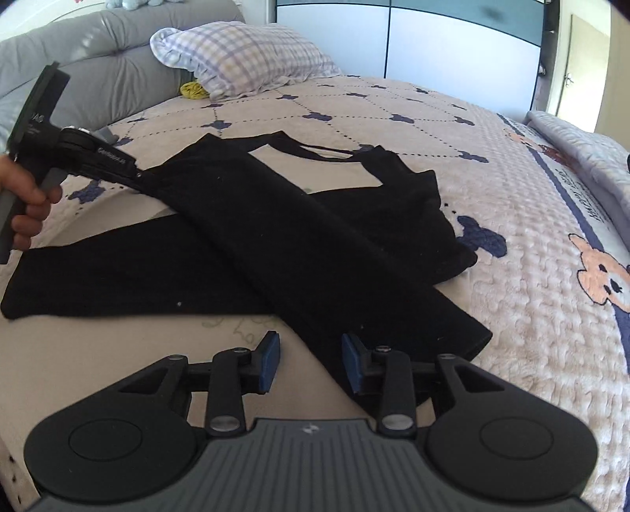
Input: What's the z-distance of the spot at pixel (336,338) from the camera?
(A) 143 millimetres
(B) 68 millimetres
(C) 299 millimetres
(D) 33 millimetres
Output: (A) 143 millimetres
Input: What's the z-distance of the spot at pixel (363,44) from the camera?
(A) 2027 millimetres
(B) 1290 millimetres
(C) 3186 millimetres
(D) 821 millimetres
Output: (B) 1290 millimetres
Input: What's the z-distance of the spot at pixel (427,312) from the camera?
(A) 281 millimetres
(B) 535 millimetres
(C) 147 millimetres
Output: (C) 147 millimetres
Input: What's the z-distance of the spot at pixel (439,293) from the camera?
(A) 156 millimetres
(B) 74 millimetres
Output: (A) 156 millimetres
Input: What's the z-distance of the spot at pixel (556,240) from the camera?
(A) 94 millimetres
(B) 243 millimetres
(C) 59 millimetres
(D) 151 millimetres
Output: (B) 243 millimetres
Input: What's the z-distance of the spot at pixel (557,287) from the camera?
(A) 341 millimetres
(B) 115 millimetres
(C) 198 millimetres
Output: (C) 198 millimetres
